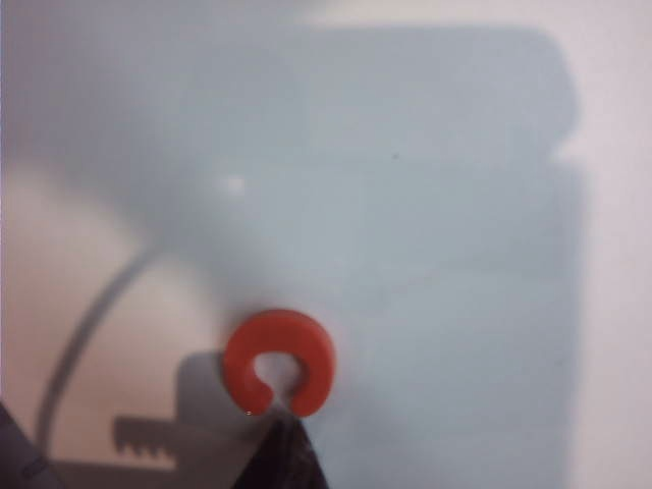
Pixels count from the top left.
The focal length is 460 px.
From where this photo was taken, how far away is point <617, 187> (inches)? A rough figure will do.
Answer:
4 inches
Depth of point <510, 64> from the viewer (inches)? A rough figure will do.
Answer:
4 inches
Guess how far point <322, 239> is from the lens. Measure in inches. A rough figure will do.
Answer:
4 inches
